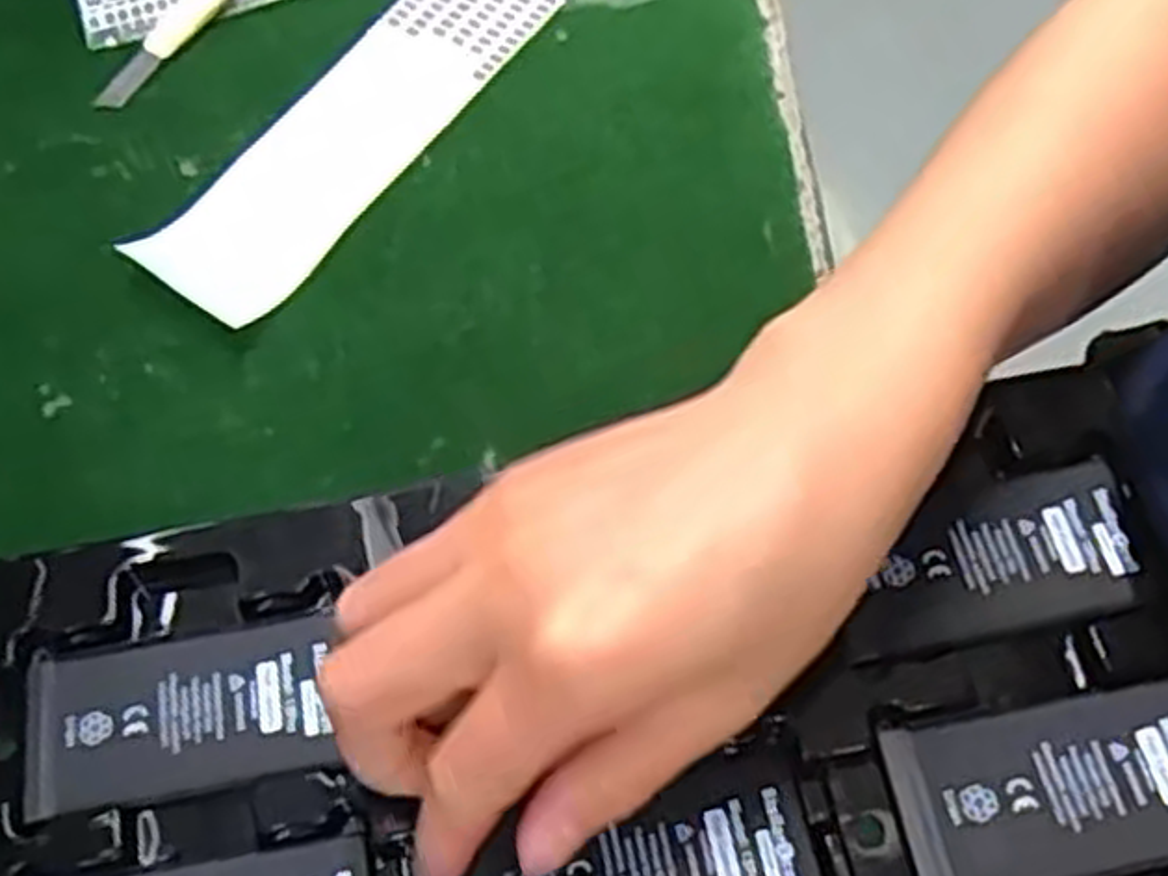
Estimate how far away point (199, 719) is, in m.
0.332
